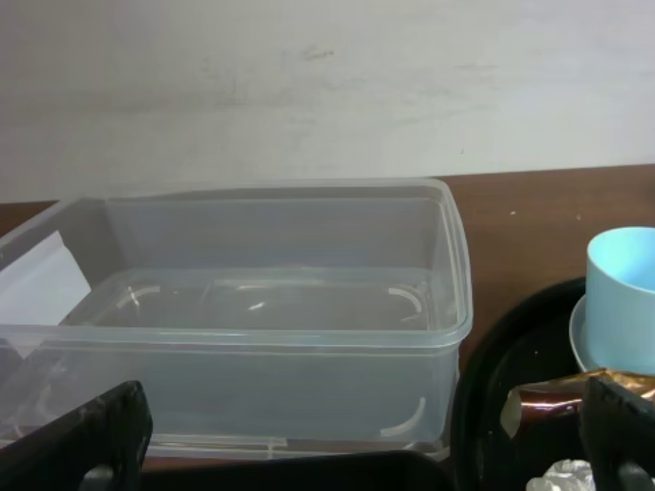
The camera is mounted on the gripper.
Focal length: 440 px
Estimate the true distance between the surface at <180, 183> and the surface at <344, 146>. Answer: 240 millimetres
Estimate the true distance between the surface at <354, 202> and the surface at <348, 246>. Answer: 48 millimetres
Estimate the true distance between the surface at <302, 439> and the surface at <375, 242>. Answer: 181 millimetres
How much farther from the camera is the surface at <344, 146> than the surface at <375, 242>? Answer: 213 millimetres
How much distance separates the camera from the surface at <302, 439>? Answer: 278 millimetres
